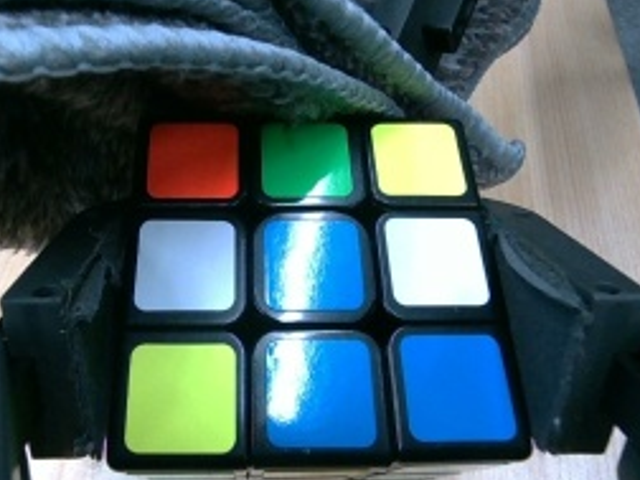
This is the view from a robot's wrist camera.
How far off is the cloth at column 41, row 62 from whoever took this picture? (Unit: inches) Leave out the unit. 2.8
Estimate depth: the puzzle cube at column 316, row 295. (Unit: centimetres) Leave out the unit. 8.7
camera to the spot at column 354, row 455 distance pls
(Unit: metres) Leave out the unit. 0.077
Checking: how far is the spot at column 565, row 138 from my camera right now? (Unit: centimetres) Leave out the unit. 26.5
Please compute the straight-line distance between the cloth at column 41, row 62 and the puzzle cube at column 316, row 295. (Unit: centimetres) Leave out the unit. 5.2
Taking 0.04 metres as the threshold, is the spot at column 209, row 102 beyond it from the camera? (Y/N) Y
